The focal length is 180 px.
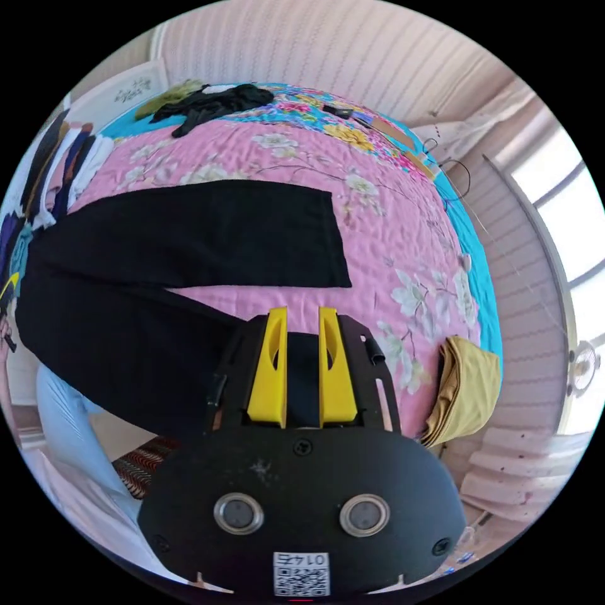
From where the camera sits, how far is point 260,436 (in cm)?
4.7

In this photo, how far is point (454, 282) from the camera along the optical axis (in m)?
0.359

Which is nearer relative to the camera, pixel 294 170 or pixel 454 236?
pixel 294 170

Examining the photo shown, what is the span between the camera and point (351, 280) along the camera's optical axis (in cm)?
27.9

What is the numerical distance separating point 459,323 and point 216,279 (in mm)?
514

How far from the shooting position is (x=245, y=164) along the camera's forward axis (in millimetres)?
303

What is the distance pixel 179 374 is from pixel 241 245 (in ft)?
0.665

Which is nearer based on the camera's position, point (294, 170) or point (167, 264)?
point (167, 264)

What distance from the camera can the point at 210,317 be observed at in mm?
214

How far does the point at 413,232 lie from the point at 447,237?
0.175m

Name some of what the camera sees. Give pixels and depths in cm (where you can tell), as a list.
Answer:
- dark garment (215,101)
- pink floral bedspread (391,207): 36.6 cm
- folded mustard cloth (469,388)
- black pants (189,251): 23.0 cm

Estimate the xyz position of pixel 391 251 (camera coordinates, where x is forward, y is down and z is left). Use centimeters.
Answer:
(32.2, -11.6, -17.6)

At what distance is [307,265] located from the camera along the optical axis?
26.8 centimetres

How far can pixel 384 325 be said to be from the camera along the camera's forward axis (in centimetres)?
27.5

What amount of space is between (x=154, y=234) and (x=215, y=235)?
0.118 meters

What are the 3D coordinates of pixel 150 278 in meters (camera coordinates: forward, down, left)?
(0.208, -0.046, 0.235)

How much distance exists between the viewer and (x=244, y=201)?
27.6 centimetres

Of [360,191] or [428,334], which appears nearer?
[428,334]
